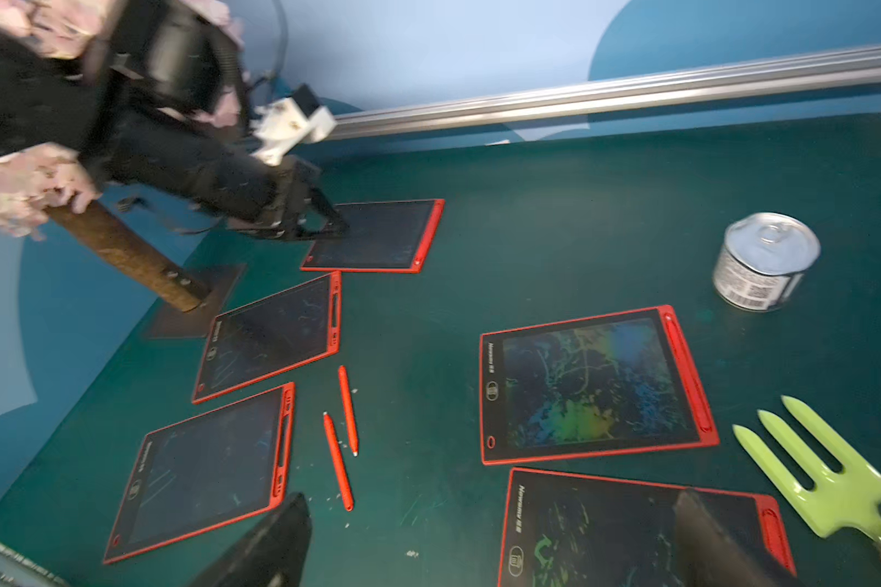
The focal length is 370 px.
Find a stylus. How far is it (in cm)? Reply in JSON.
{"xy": [330, 428], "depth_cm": 44.5}
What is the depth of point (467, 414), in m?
0.42
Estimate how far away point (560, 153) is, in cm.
62.3
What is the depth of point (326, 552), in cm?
37.3
